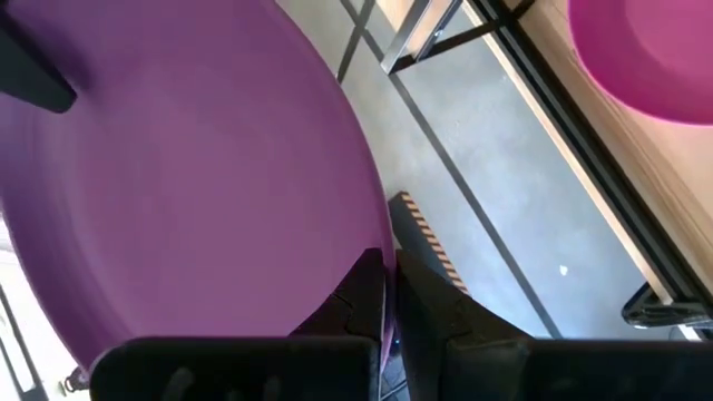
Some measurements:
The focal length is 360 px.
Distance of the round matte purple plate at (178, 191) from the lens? 15.5 centimetres
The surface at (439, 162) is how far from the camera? 203.0 centimetres
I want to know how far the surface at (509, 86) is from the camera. 143.4 centimetres
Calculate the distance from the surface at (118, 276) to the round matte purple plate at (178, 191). 6.3 centimetres
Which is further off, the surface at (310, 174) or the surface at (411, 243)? the surface at (411, 243)
